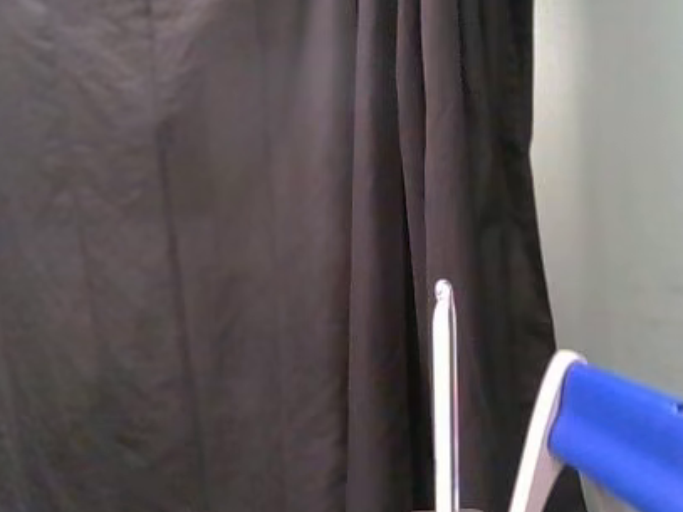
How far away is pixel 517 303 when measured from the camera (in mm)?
1007

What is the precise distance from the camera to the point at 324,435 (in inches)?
44.59

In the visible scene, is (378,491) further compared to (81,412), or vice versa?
(81,412)

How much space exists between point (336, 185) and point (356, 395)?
35.5cm

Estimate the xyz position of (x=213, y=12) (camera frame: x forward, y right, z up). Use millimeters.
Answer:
(1215, -222, 428)

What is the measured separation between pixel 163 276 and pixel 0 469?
50.5 centimetres

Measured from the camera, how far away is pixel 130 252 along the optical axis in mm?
1265

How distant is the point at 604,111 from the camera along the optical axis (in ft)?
3.490

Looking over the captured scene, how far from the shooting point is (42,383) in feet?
4.267

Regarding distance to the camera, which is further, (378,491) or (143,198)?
(143,198)

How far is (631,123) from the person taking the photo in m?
0.997

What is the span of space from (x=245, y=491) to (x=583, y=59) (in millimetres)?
984

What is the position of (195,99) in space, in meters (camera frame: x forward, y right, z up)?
(1.227, -0.258, 0.278)

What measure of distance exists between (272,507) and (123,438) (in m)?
0.316

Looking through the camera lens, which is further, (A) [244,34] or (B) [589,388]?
(A) [244,34]

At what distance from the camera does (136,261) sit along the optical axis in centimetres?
126.3

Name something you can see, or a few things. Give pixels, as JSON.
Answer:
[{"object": "upright thermometer", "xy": [443, 450]}]

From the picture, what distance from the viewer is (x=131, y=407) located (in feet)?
4.178
